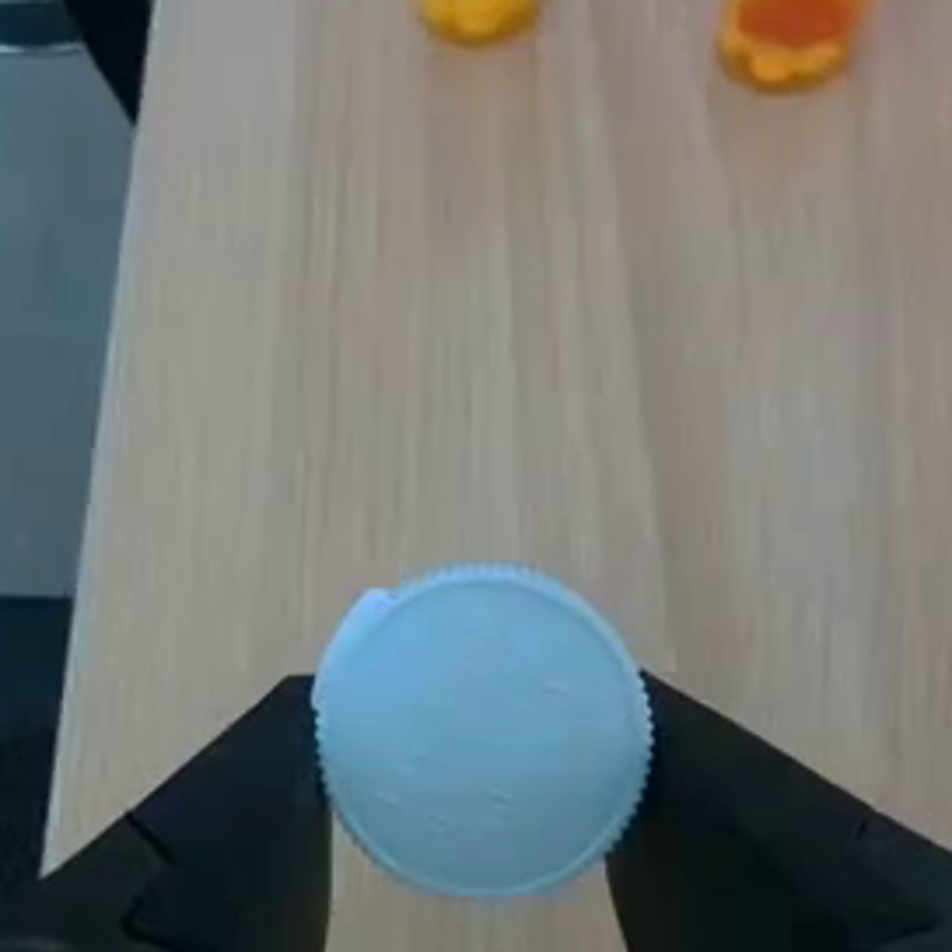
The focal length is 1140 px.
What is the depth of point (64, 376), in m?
1.272
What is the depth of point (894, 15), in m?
0.180
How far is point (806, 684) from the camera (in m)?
0.157
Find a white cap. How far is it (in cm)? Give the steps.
Location: (477, 691)
Edges: (320, 731), (649, 731)
Apparent size = 649 - 320 = 329 px
True size ≈ 2.6 cm
Depth = focal length · true size / apparent size = 1140 · 2.6 / 329 = 9.0 cm
